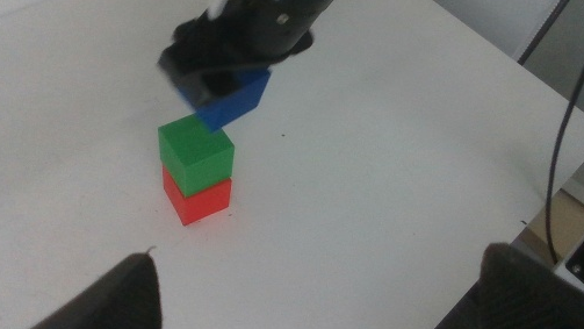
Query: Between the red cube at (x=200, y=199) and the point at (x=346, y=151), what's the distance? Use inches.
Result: About 7.4 inches, straight-line.
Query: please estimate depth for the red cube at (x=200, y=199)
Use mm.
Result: Depth: 501 millimeters.
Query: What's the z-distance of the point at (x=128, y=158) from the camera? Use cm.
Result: Roughly 56.4 centimeters.
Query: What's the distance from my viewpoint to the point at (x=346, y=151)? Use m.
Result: I'd estimate 0.604 meters.
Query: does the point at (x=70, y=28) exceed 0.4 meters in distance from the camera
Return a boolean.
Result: true
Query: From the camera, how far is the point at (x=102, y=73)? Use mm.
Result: Somewhere near 627 millimeters.
